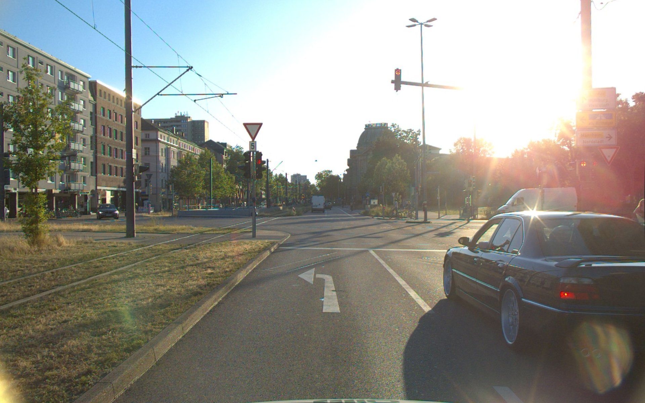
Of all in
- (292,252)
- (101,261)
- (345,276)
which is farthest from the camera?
(292,252)

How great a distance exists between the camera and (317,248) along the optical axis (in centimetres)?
1798

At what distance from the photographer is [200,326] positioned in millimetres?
6541

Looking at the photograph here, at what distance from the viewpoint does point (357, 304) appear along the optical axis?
8.06 metres

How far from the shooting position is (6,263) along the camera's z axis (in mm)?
14310

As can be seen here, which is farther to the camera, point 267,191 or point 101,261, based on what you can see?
point 267,191

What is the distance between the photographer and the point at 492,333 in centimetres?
631

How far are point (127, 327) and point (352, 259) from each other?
28.8 feet

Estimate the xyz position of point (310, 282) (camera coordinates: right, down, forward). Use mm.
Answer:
(-320, 1499, 10089)

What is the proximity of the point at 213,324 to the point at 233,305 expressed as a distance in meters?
1.16

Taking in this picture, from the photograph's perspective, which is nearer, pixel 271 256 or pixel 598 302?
pixel 598 302

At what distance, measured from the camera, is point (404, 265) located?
13.1 meters

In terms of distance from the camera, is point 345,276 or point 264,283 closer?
point 264,283

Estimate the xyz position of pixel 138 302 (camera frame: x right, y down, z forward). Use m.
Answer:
(-2.71, 1.42, 7.78)

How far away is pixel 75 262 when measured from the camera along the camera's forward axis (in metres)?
14.4

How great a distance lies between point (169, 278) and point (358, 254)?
273 inches

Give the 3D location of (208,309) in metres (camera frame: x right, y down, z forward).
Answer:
(-1.59, 1.40, 7.20)

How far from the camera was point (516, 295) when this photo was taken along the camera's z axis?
577 cm

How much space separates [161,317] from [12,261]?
34.4 ft

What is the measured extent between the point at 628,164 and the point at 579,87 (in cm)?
3981

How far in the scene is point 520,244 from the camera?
6029mm

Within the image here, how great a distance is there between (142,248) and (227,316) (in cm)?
1286

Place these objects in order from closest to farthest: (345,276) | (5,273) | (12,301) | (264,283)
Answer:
(12,301)
(264,283)
(345,276)
(5,273)
